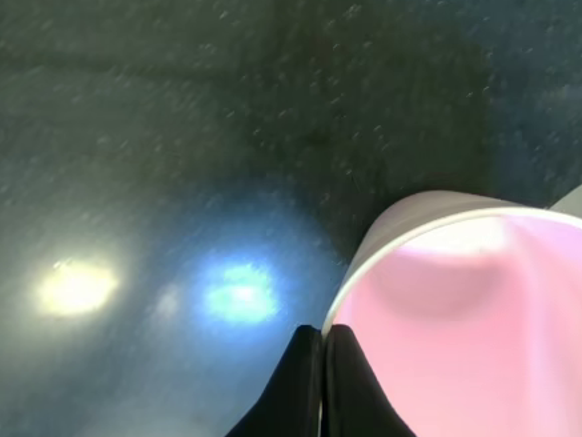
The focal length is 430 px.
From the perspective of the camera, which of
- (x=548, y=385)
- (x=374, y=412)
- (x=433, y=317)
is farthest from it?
(x=433, y=317)

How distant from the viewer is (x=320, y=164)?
164mm

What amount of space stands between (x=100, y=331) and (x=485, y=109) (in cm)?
17.3

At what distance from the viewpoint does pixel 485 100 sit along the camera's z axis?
16.9 centimetres

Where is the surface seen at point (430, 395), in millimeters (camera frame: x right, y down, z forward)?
(45, 57, 138)

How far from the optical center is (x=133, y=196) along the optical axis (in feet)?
0.507

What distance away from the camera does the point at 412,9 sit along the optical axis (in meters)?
0.157

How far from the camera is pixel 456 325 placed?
16.0 cm

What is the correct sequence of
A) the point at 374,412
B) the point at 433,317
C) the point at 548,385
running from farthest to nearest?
1. the point at 433,317
2. the point at 548,385
3. the point at 374,412

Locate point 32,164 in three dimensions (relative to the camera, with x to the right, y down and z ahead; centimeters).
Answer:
(-8.7, -1.8, 14.6)

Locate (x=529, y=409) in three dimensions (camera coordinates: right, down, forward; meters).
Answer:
(0.073, 0.058, 0.129)

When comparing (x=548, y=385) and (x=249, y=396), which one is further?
(x=249, y=396)

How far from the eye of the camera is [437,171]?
0.172m

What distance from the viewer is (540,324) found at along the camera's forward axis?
14.2cm

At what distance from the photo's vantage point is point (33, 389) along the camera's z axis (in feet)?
0.544

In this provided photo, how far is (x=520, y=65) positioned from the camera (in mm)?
169

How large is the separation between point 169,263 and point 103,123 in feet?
0.178

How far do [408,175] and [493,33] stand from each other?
2.47 inches

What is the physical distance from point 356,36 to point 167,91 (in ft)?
0.230

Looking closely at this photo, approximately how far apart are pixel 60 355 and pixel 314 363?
12.6cm

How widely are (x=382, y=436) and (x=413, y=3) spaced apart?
0.149 m

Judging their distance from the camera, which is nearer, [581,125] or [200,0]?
[200,0]

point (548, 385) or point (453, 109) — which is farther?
point (453, 109)
